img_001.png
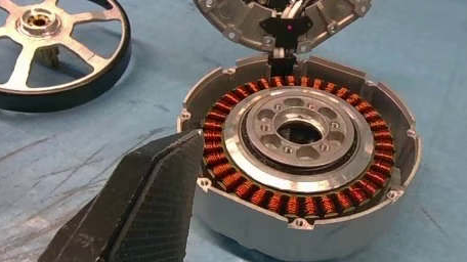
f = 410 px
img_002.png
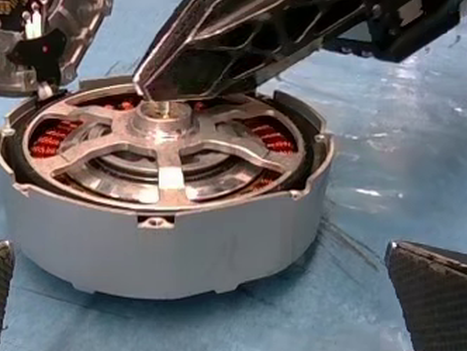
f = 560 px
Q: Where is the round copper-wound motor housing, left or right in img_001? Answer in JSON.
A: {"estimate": "right"}
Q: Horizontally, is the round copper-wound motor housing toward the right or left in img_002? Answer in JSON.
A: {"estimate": "left"}
